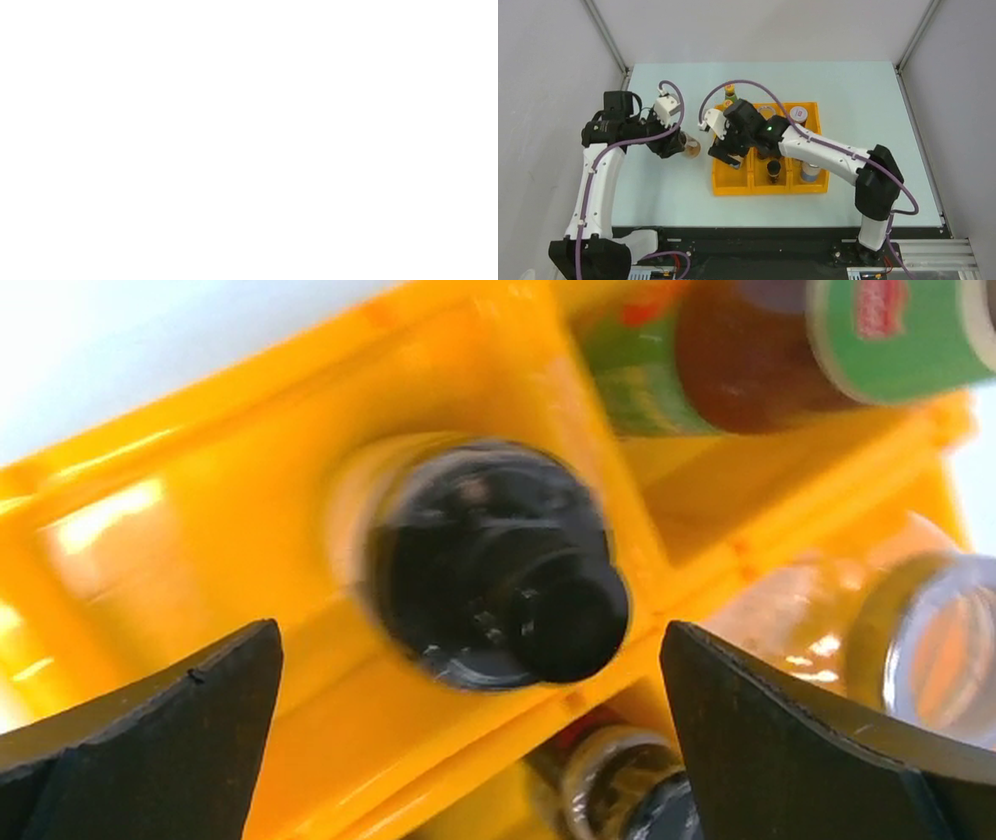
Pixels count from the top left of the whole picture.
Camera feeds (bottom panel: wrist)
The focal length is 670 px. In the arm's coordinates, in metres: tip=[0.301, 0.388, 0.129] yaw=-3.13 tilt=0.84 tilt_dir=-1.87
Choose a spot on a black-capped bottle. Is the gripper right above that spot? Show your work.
Black-capped bottle: pixel (492, 563)
Going straight down, the gripper lands at: (469, 629)
Gap right in the picture ≈ -0.004 m
Gap up in the picture ≈ 0.017 m
Picture right, in the arm's axes = (cos(yaw), sin(yaw)) = (cos(-3.13), sin(-3.13)) = (-1.000, -0.012)
Picture up, in the arm's axes = (-sin(yaw), cos(yaw)) = (0.012, -1.000)
Move = gap right * picture right + gap up * picture up = -0.004 * (-1.000, -0.012) + 0.017 * (0.012, -1.000) = (0.004, -0.017) m
New position = tip + move = (0.301, 0.388) + (0.004, -0.017) = (0.305, 0.371) m
Distance to move = sqrt(0.004^2 + (-0.017)^2) = 0.017 m
Lined up (within 0.02 m)? 0.017 < 0.02, so yes
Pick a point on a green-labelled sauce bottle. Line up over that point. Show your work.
Green-labelled sauce bottle: pixel (841, 318)
Going straight down, the gripper lands at: (469, 629)
Gap right in the picture ≈ 0.071 m
Gap up in the picture ≈ 0.065 m
Picture right, in the arm's axes = (cos(yaw), sin(yaw)) = (cos(-3.13), sin(-3.13)) = (-1.000, -0.012)
Picture up, in the arm's axes = (-sin(yaw), cos(yaw)) = (0.012, -1.000)
Move = gap right * picture right + gap up * picture up = 0.071 * (-1.000, -0.012) + 0.065 * (0.012, -1.000) = (-0.070, -0.066) m
New position = tip + move = (0.301, 0.388) + (-0.070, -0.066) = (0.231, 0.322) m
Distance to move = sqrt((-0.070)^2 + (-0.066)^2) = 0.096 m
Lined up already (within 0.02 m)? 0.096 >= 0.02, so no
